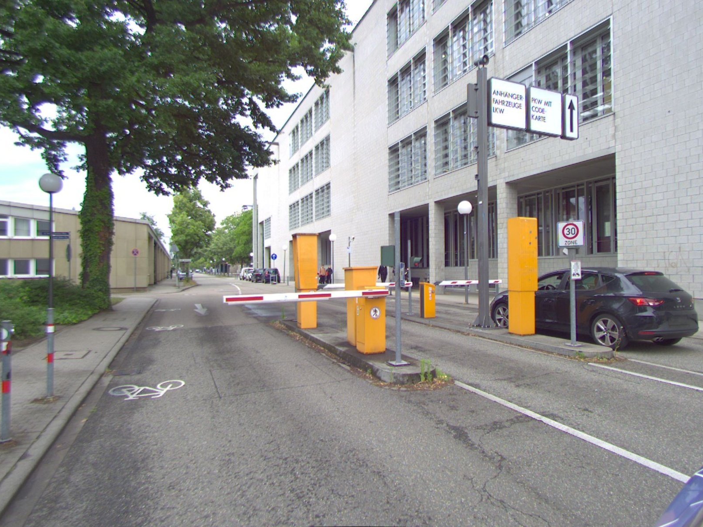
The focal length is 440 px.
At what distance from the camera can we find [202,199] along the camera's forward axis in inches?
1875

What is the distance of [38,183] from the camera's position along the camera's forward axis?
467 inches

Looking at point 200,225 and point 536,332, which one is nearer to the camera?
point 536,332

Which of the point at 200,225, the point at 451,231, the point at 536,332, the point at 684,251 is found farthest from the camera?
the point at 200,225

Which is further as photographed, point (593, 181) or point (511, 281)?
point (593, 181)

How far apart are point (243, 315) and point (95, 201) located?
6.56 m

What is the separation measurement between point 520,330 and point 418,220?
74.3 ft

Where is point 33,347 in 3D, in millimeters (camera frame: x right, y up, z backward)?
(-5873, -1489, -8167)

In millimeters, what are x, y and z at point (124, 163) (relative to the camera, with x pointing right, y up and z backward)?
(-10373, 4425, -20076)

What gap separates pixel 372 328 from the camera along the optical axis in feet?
33.7

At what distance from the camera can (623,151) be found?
1298 centimetres

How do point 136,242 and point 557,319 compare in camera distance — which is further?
point 136,242

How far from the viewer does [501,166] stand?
17.9 m

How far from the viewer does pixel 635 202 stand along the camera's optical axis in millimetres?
12631

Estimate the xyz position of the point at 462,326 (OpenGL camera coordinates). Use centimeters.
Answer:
(245, -132, -958)

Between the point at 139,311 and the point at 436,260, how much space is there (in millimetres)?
14044

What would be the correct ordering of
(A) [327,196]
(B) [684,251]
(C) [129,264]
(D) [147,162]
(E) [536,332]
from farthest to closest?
(A) [327,196]
(C) [129,264]
(D) [147,162]
(B) [684,251]
(E) [536,332]

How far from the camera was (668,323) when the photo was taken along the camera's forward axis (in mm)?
7197

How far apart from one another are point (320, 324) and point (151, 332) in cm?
419

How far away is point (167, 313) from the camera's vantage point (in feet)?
48.8

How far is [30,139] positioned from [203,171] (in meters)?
6.98

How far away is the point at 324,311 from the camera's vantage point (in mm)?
14321

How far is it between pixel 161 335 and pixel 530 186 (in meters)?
16.0
